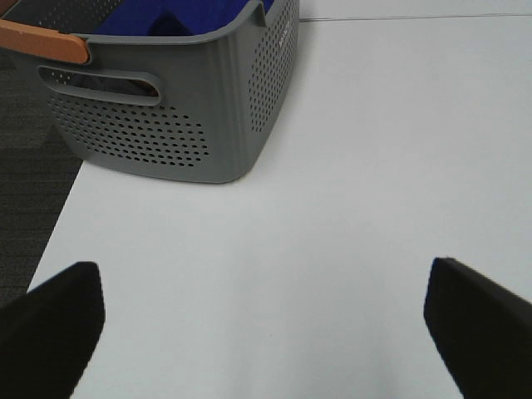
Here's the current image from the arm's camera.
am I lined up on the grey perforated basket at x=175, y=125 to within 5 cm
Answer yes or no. no
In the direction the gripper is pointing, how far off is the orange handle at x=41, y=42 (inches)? 10.0 in
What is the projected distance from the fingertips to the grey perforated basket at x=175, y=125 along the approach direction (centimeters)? 28.8 cm
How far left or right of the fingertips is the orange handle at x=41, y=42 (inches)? 6.9 in to the left
